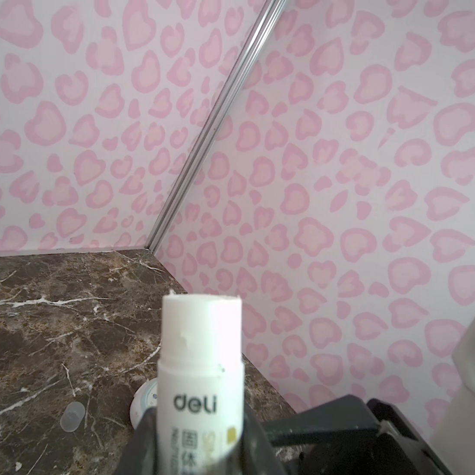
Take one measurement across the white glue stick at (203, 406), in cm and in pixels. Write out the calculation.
Actual size ~ 2.3 cm
Edge pixels: (157, 405), (242, 407)
Size in pixels = sqrt((242 - 157)**2 + (407 - 405)**2) = 85 px
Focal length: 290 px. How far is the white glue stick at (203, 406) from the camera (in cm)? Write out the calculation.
Depth = focal length * actual size / size in pixels = 290 * 2.3 / 85 = 7.8 cm
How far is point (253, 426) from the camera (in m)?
0.083
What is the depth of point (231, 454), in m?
0.072
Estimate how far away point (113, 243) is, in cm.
81.2
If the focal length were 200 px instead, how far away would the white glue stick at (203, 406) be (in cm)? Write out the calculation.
Depth = focal length * actual size / size in pixels = 200 * 2.3 / 85 = 5.4 cm
